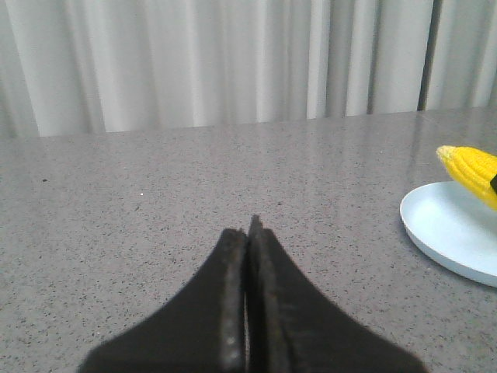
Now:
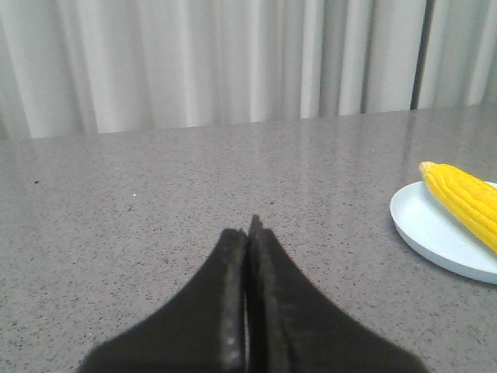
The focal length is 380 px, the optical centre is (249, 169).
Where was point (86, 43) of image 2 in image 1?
[95, 42]
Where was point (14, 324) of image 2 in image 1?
[23, 321]
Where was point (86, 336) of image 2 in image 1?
[94, 334]
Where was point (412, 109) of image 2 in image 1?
[420, 111]
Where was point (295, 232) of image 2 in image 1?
[303, 234]
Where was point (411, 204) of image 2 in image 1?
[423, 206]
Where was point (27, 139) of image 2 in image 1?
[35, 137]
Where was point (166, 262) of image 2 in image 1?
[174, 261]
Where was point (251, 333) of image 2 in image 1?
on the gripper
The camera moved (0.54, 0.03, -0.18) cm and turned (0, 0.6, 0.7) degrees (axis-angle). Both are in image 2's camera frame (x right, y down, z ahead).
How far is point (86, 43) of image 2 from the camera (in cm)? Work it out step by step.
Match in image 1: (95, 42)
Lens distortion: small
Corrected for the turn = (95, 42) rotated by (0, -0.6, -0.7) degrees = (89, 43)
Parallax in x = 89 - 86 = 3 px, too small to triangulate
Depth by eye ~ 69.4 cm
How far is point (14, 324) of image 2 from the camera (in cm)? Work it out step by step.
Match in image 1: (23, 321)
Lens distortion: small
Corrected for the turn = (23, 321) rotated by (0, -0.6, -0.7) degrees = (19, 325)
Parallax in x = 19 - 14 = 5 px, too small to triangulate
Depth by eye ~ 32.1 cm
